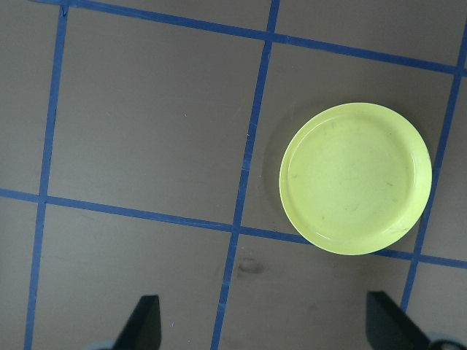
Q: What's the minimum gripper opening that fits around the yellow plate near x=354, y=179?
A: 0.184 m.
